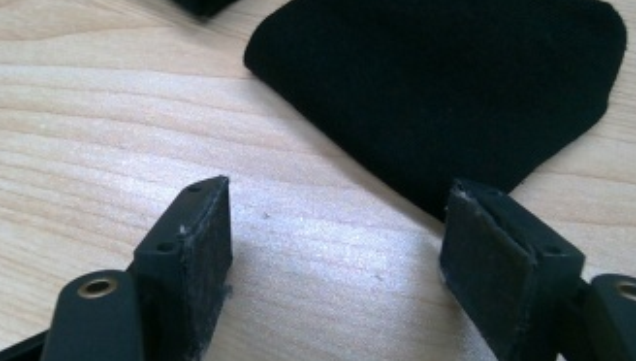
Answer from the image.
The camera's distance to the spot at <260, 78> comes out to 0.135 m.
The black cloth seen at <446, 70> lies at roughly 0.126 m from the camera.
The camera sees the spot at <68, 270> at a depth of 0.101 m.
